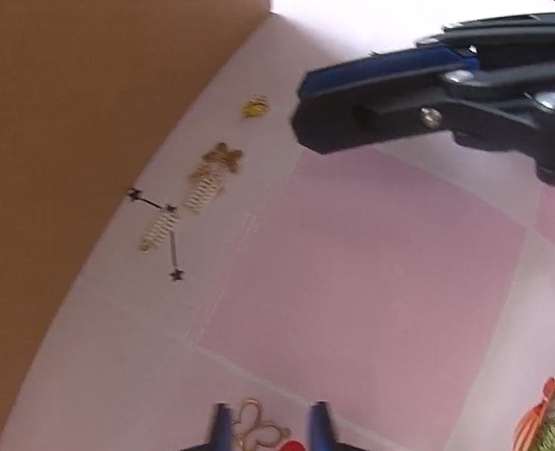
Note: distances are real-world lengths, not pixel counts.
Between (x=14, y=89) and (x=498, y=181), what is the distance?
15.8 centimetres

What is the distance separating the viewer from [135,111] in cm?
13.4

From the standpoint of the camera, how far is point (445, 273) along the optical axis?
0.432 ft

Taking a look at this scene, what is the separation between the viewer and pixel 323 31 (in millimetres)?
173

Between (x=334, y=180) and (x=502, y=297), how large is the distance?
71mm

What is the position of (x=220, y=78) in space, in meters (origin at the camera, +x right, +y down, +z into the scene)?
(-0.023, -0.062, 0.166)

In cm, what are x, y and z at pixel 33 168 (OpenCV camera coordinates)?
(-6.7, -1.9, 10.3)

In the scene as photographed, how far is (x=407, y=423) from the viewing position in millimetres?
116

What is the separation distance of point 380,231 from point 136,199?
0.280ft

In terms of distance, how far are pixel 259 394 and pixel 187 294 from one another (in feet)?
0.131

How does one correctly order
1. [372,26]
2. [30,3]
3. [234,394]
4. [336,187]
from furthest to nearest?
[372,26], [336,187], [234,394], [30,3]

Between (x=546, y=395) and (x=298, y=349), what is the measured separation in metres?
0.091

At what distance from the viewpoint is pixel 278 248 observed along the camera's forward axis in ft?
0.447

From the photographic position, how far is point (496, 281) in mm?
130

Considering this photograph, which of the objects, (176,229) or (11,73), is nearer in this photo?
(11,73)

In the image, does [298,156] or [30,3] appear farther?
[298,156]

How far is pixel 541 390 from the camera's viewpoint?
11.6cm

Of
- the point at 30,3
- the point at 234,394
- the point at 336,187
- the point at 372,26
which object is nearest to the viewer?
the point at 30,3

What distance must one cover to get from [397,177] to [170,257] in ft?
0.272

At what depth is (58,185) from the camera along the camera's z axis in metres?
0.115

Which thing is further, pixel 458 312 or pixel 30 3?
pixel 458 312

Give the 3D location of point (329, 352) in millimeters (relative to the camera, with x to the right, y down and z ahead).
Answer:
(16, 39, 125)

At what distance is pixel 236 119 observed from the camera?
0.515 feet
